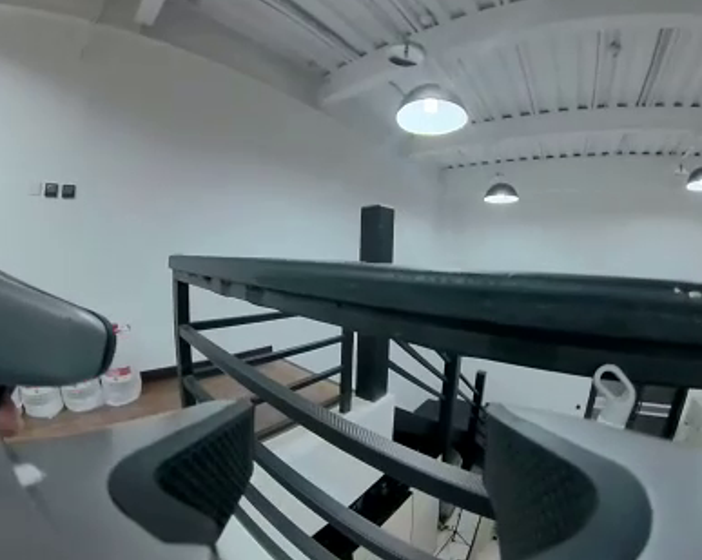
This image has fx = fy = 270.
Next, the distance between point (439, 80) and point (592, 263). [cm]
It comes to 399.9 cm.
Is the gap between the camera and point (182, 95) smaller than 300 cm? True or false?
true
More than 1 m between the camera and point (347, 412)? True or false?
true
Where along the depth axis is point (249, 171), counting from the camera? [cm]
Its depth is about 227.9 cm.
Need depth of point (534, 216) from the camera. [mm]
4415 mm or so.
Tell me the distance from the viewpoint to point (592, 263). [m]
Roughly 3.800 m.
